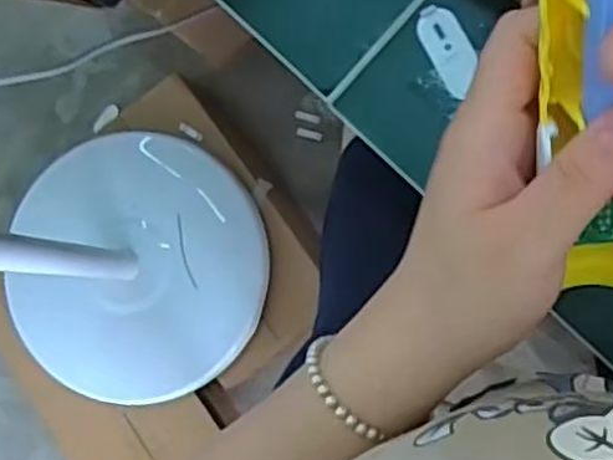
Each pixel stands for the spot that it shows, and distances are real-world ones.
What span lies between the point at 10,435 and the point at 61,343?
240mm

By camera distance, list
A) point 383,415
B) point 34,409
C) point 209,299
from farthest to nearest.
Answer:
point 34,409, point 209,299, point 383,415

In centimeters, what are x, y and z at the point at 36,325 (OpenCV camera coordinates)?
(-36.3, 13.0, 111.2)

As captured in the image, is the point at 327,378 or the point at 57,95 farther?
the point at 57,95

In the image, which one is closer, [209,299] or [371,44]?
[371,44]

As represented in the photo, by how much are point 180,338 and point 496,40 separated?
85.2 cm

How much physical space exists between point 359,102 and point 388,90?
0.016m

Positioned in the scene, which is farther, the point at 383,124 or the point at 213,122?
the point at 213,122

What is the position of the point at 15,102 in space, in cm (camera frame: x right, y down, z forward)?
(-40.7, -17.8, 117.3)

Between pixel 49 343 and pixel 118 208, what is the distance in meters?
0.206

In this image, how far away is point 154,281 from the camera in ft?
3.520

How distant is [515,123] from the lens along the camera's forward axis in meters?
0.261

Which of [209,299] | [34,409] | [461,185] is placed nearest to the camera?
[461,185]

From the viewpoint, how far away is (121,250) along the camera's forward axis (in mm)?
1087

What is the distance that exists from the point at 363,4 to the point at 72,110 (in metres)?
0.888

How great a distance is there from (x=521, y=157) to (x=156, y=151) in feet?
2.834

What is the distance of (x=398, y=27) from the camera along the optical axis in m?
0.402

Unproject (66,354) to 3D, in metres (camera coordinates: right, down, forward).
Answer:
(-0.320, 0.168, 1.099)

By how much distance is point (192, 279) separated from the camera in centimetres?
106.1

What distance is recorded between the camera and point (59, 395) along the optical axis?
1158 mm

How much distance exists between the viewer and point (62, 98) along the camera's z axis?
1.203 metres

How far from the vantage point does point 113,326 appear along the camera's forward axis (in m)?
1.086

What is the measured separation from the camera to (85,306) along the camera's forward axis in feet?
3.596
